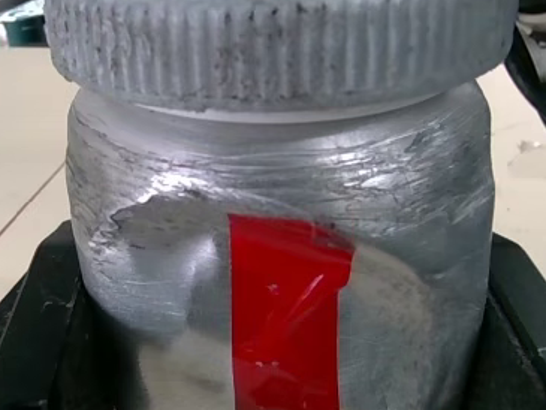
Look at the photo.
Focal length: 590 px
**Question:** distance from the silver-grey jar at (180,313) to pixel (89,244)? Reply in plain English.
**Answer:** Roughly 1.3 cm.

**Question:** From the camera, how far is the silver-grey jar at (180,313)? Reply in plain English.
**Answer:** 6.2 cm, roughly.

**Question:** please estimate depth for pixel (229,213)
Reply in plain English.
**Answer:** Around 5.7 cm.

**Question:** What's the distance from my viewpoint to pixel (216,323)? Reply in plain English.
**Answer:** Close to 6.1 cm.

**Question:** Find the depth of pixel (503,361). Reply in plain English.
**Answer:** Approximately 6.9 cm.

